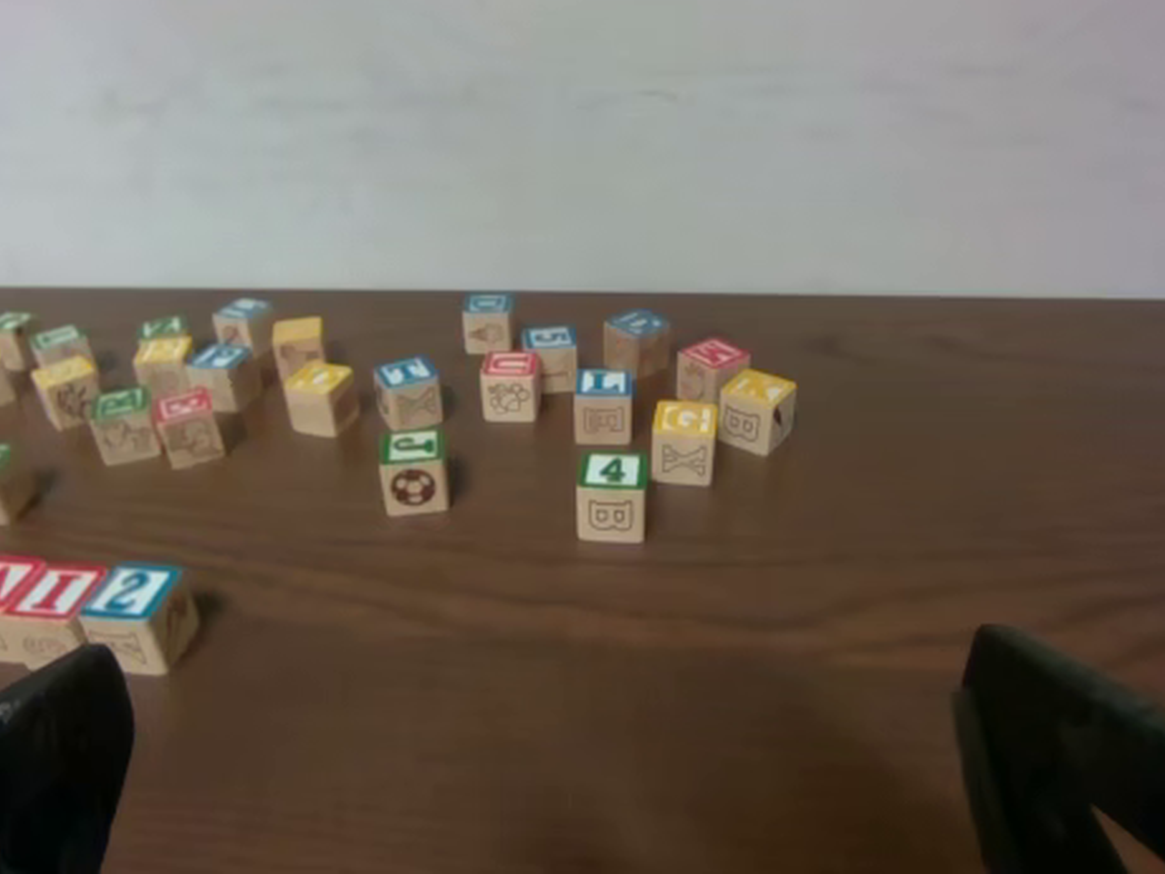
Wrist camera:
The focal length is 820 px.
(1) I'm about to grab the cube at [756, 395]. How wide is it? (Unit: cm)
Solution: 4.0
